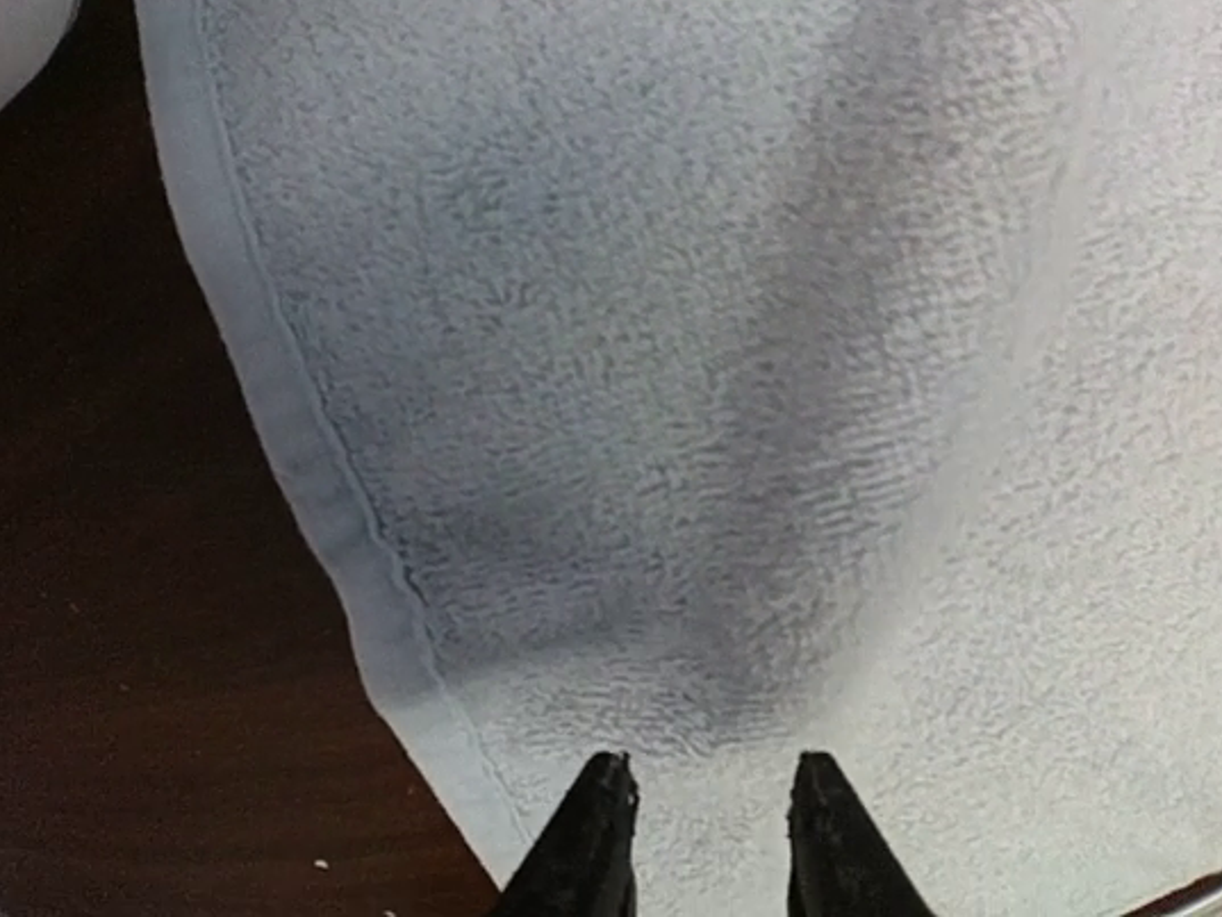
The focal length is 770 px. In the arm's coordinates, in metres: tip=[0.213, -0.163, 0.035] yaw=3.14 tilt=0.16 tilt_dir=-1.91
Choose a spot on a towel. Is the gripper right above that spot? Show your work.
Towel: at (806, 278)
Spot straight below the gripper: (700, 665)
Gap right in the picture ≈ 0.015 m
Gap up in the picture ≈ 0.063 m
Picture right, in the arm's axes = (cos(yaw), sin(yaw)) = (cos(3.14), sin(3.14)) = (-1.000, 0.002)
Picture up, in the arm's axes = (-sin(yaw), cos(yaw)) = (-0.002, -1.000)
Move = gap right × picture right + gap up × picture up = 0.015 × (-1.000, 0.002) + 0.063 × (-0.002, -1.000) = (-0.015, -0.063) m
New position = tip + move = (0.213, -0.163) + (-0.015, -0.063) = (0.198, -0.226) m
Distance to move = √((-0.015)² + (-0.063)²) = 0.065 m
Lined up (within 0.02 m)? 0.065 ≥ 0.02, so no
